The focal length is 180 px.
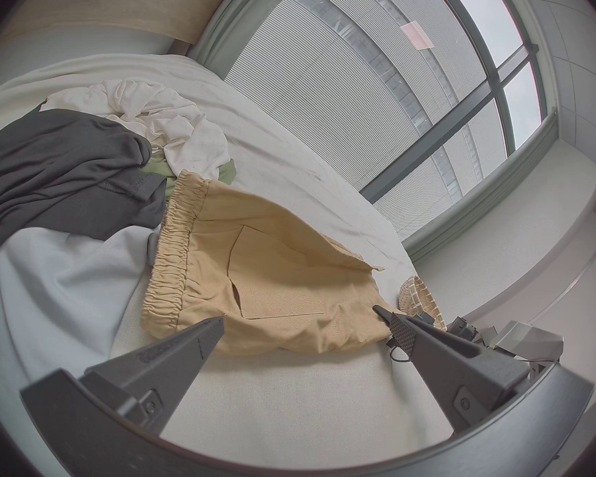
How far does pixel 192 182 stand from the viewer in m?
0.145

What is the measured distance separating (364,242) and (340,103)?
0.957m

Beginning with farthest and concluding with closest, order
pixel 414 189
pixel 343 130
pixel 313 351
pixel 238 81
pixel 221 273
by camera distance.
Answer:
pixel 414 189 > pixel 343 130 > pixel 238 81 > pixel 313 351 > pixel 221 273

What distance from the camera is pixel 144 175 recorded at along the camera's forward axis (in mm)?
156

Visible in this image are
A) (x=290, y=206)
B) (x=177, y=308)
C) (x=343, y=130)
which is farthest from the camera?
(x=343, y=130)

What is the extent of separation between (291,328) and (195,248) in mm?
123

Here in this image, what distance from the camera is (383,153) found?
122.1 cm

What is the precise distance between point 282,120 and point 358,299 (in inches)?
44.85

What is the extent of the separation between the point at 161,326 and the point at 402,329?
159mm

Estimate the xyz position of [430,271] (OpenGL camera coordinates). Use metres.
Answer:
(1.459, -0.377, -1.685)

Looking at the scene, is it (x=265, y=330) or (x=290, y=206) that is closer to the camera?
(x=265, y=330)

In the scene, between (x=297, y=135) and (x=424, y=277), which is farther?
(x=424, y=277)

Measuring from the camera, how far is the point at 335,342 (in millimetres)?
219

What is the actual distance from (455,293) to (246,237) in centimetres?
211.8

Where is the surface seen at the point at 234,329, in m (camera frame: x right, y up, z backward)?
(-0.055, -0.079, -0.142)

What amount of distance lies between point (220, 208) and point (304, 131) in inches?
45.18

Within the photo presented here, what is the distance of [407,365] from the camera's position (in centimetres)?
33.9

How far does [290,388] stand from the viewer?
0.174 m

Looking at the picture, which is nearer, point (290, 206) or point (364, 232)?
point (290, 206)

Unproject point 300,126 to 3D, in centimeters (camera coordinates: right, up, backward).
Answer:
(1.2, 73.7, -105.5)

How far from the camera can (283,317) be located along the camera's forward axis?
0.181 m

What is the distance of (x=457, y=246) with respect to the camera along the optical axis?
152.8cm

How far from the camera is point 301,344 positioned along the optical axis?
189 mm
